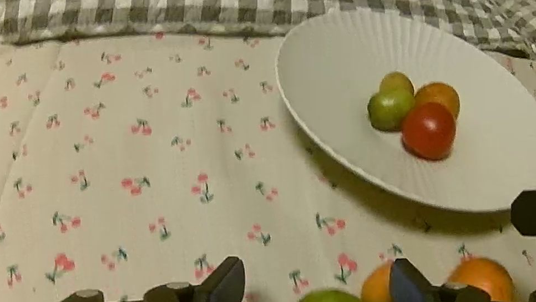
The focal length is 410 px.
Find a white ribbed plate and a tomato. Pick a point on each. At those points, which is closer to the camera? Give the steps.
White ribbed plate: at (333, 60), depth ≈ 31.4 cm
Tomato: at (429, 125), depth ≈ 27.0 cm
Depths: 27.0 < 31.4
Closer to the camera: tomato
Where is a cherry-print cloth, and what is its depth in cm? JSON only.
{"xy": [40, 173], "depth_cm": 21.5}
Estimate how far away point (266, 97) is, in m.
0.302
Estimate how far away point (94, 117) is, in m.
0.255
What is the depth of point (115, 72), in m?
0.291
